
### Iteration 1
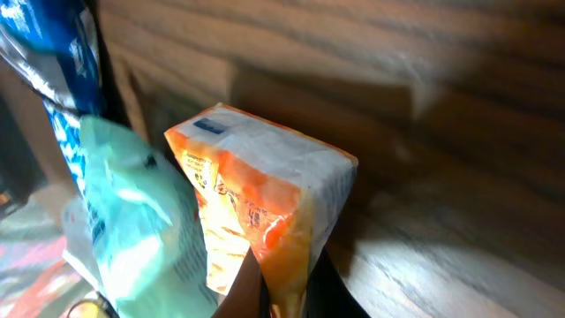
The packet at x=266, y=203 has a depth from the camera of 6.6 cm.
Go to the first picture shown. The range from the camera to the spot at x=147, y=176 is 10.3 cm.

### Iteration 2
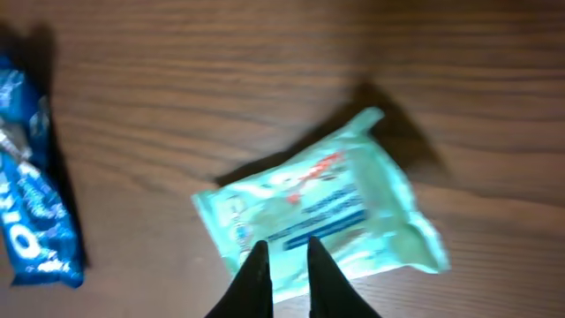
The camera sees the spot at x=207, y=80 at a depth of 17.4 cm.
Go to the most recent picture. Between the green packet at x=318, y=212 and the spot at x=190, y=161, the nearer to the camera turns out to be the green packet at x=318, y=212.

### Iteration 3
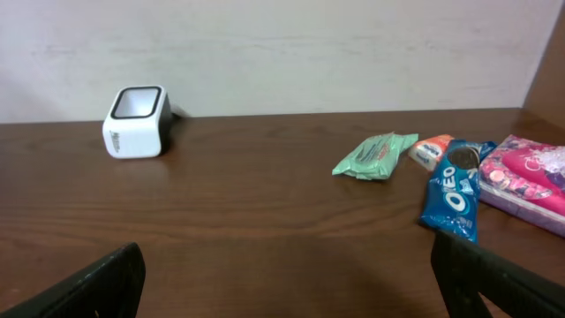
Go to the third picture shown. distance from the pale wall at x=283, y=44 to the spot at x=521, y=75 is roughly 50.1 cm
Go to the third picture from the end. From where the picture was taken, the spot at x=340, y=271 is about 10.4 cm away.
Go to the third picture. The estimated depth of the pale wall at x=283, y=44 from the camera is 53.2 cm.
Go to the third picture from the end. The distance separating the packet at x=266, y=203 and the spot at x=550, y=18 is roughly 5.9 cm.
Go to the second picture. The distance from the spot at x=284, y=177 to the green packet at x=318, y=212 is 2.7 cm.
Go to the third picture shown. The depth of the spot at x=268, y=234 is 32.6 cm.
